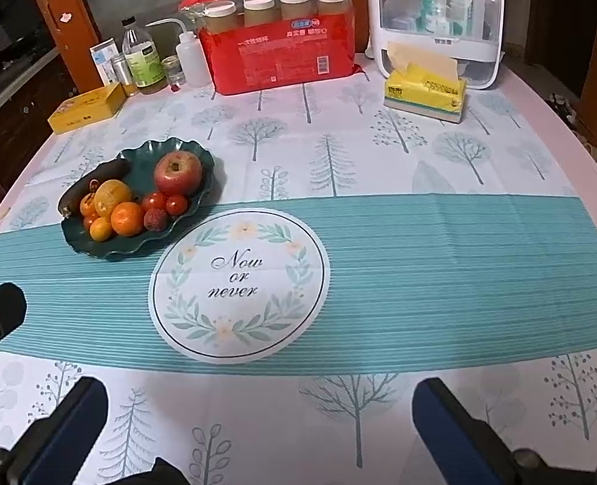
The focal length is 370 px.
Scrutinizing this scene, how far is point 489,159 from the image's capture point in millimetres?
486

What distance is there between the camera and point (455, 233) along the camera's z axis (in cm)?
40.3

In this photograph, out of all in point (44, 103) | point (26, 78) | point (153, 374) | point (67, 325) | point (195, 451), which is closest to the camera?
point (195, 451)

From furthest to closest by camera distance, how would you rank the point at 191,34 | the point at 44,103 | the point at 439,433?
the point at 44,103 > the point at 191,34 > the point at 439,433

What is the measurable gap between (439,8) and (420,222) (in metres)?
0.465

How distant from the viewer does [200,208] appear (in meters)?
0.469

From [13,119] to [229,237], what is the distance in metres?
1.600

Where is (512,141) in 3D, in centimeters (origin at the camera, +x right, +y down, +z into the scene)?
(36.0, -17.4, 51.5)

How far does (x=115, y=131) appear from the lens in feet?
2.160

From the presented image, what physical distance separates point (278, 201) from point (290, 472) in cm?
31.7

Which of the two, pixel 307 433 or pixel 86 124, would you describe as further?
pixel 86 124

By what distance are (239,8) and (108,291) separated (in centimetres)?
51.8

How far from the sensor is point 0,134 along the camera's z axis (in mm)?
1165

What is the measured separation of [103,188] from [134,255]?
10.7cm

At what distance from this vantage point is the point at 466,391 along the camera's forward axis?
0.285 meters

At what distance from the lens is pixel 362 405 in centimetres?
29.0

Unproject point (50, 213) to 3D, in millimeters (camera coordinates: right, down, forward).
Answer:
(-420, -60, 515)

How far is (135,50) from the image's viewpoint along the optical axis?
0.676 meters

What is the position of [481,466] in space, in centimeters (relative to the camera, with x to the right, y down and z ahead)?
(4.9, 5.5, 7.1)

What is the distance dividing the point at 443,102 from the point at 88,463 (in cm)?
68.4

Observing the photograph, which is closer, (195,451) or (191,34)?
(195,451)

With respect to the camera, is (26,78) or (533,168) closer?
(533,168)

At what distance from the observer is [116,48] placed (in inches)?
28.99
